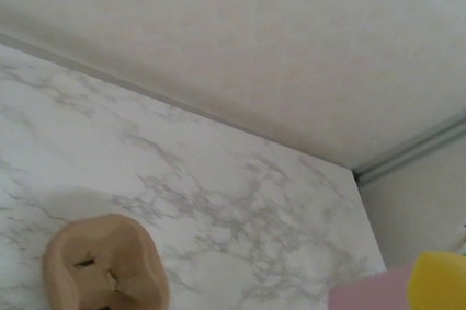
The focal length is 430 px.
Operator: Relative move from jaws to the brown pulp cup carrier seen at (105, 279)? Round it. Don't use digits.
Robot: left eight centimetres / down twenty-four centimetres / forward twenty-one centimetres
